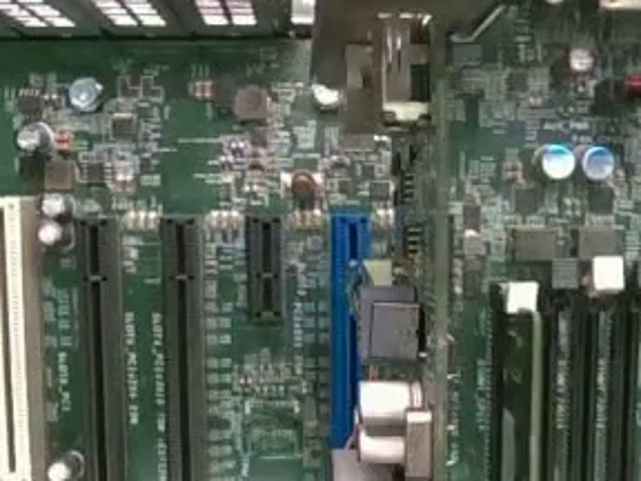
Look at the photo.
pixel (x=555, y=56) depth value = 21.6 centimetres
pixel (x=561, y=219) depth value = 21.9 centimetres
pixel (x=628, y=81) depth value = 20.0 centimetres
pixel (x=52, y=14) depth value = 18.7 centimetres
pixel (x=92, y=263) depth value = 20.8 centimetres
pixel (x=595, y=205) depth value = 21.8 centimetres
